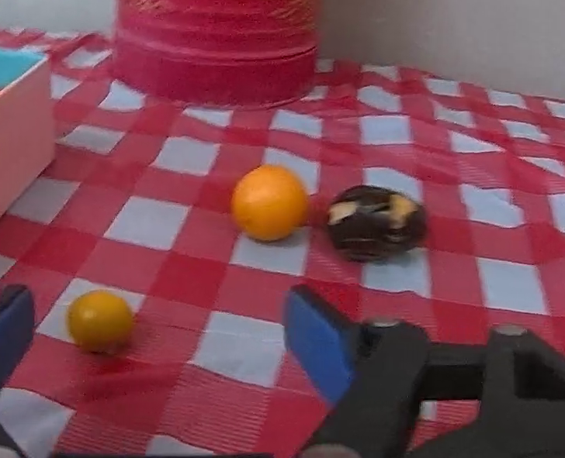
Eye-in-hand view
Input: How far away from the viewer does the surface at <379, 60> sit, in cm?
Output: 48.9 cm or so.
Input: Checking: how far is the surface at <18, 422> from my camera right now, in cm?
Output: Depth: 15.8 cm.
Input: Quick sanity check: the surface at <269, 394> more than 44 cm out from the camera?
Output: Nope.
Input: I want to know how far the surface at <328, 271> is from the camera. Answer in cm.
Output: Approximately 24.3 cm.
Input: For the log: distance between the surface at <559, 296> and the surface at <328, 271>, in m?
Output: They're about 0.110 m apart.
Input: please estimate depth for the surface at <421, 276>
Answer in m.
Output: 0.247 m.
